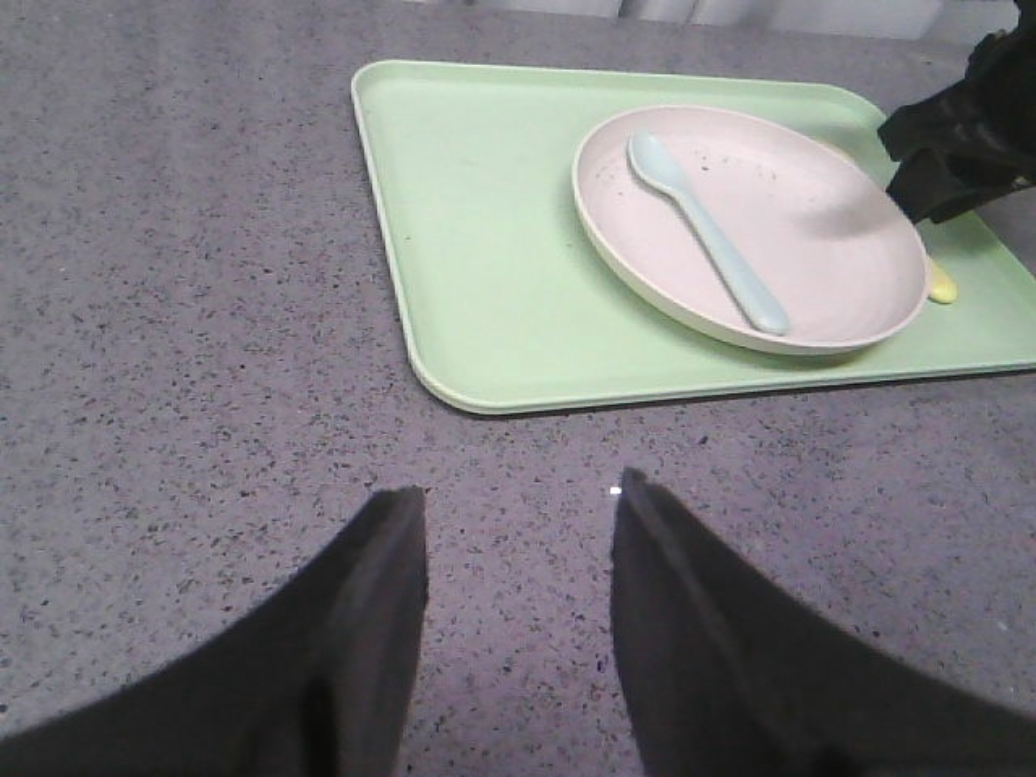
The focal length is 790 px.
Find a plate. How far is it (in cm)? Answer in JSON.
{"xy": [826, 238], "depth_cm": 46.8}
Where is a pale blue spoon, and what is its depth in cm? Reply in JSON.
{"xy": [656, 169], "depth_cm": 46.7}
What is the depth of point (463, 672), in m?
0.267
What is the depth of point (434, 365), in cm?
35.0
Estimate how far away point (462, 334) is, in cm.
36.5
